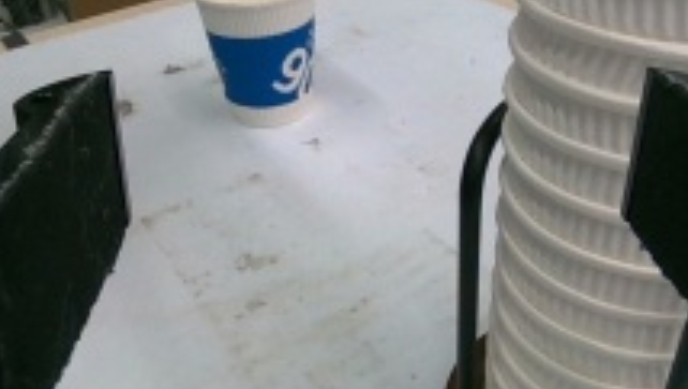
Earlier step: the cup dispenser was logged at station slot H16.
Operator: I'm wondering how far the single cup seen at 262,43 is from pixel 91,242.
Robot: 0.352 meters
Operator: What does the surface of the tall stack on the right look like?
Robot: It is off-white with fine vertical ridges and repeated rounded rims.
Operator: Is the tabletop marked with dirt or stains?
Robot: Yes, it is
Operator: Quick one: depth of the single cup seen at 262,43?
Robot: 0.431 meters
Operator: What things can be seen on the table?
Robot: A paper cup, stacked cups, a black rod
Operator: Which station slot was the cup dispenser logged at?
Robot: The cup dispenser was logged at station slot H16.
